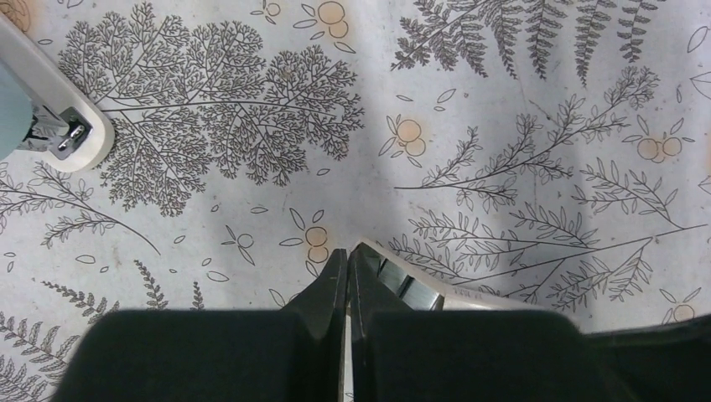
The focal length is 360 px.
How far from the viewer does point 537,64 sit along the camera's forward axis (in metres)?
0.15

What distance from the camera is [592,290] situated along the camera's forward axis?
0.16 metres

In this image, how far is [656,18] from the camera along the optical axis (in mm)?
152

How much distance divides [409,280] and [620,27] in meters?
0.14

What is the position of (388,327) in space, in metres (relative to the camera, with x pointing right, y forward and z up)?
(0.003, 0.034, -0.012)

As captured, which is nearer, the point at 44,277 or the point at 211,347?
the point at 211,347

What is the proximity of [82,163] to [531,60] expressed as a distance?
0.638ft

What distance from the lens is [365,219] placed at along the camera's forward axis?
0.16 meters

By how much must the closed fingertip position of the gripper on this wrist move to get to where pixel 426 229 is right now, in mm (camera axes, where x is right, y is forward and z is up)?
(33, 10, 8)

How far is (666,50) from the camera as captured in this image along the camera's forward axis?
0.15 meters

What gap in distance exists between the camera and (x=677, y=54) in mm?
153

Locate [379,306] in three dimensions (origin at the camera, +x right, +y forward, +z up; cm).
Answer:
(0.5, 8.4, -2.4)

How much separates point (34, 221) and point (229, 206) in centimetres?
8.8

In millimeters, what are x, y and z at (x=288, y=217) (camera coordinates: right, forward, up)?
(-30, 159, -6)

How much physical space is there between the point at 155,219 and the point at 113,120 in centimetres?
4.7

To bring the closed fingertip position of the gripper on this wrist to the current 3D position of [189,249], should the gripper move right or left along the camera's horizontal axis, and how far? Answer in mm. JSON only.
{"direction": "left", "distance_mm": 72}

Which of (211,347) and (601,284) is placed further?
(601,284)

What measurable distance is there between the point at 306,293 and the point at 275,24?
11.8 cm

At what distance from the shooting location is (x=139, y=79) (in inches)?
6.08

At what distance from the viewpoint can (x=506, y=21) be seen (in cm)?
15.2

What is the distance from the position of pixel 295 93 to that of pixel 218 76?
3.4 cm

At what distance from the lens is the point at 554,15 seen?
0.15m

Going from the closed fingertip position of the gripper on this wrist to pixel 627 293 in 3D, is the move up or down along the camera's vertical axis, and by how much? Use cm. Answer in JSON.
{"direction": "down", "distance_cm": 2.1}

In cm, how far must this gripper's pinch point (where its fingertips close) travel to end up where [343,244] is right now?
1.1

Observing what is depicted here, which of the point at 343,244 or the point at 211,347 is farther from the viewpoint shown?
the point at 343,244
